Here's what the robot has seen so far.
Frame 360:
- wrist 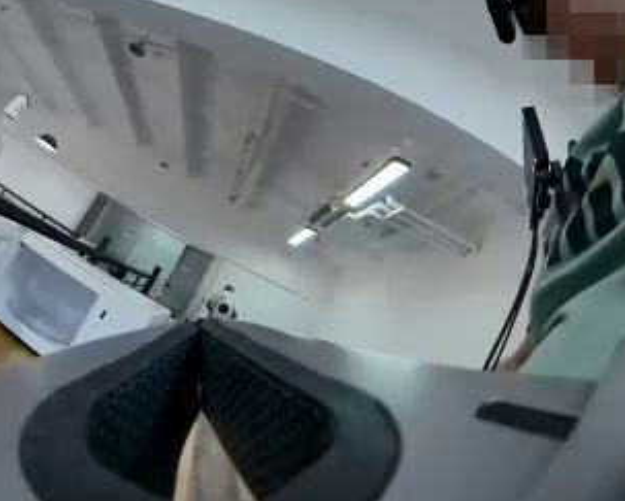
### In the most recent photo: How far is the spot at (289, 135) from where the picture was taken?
13.1 ft

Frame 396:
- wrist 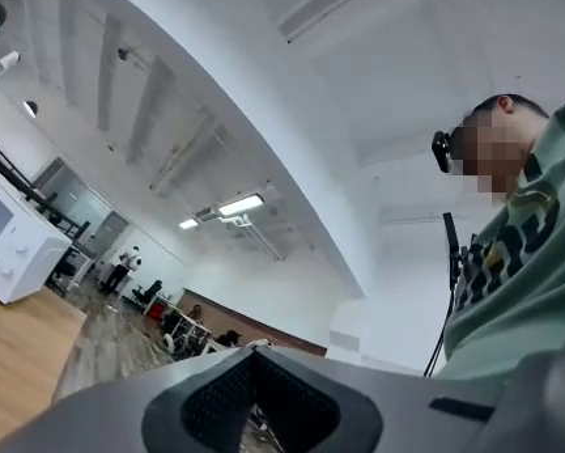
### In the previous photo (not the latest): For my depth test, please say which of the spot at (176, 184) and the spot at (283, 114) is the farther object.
the spot at (176, 184)

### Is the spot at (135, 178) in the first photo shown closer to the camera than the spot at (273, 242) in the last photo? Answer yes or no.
no

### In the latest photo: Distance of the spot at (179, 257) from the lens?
18.9 ft

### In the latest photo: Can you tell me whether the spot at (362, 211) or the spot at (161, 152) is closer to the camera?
the spot at (362, 211)

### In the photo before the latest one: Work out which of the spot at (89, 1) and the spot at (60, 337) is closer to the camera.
the spot at (60, 337)

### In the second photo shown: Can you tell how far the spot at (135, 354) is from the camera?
6.4 ft

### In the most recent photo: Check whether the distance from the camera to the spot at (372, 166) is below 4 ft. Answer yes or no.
no

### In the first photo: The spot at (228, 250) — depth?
20.8 ft

